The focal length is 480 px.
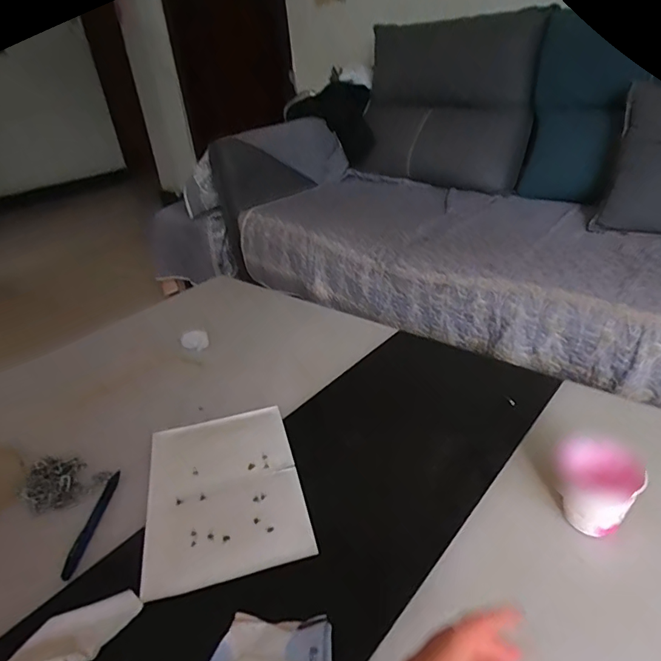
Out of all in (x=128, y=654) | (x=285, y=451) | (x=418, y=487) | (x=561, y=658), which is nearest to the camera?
(x=561, y=658)

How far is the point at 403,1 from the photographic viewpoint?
5.038 ft

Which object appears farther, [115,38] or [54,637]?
[115,38]

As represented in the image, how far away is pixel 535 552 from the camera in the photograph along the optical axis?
0.459 metres

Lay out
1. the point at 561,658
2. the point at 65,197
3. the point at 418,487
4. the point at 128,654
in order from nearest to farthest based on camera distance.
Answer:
the point at 561,658
the point at 128,654
the point at 418,487
the point at 65,197

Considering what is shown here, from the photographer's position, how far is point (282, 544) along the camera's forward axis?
491 mm

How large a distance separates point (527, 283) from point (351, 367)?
0.386 meters

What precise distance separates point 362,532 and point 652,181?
3.155ft

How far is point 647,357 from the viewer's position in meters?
0.797

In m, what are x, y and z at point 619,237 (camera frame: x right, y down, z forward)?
(0.609, -0.196, 1.021)

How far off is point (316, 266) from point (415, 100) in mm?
523

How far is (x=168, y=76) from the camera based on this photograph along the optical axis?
1679 millimetres

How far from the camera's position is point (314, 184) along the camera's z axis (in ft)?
4.860

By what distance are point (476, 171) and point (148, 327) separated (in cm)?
94.6

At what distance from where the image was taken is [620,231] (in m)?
1.038

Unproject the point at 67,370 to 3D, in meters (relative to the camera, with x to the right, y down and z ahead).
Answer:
(-0.486, 0.074, 0.897)

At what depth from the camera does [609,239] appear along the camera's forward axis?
1014 mm

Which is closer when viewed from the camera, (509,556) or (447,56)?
(509,556)

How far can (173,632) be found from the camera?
436 millimetres

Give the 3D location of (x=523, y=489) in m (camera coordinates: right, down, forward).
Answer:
(0.208, 0.171, 0.518)

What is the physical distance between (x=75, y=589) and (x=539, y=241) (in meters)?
1.001

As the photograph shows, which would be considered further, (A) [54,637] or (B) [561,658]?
(A) [54,637]

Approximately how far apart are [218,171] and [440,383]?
871 millimetres
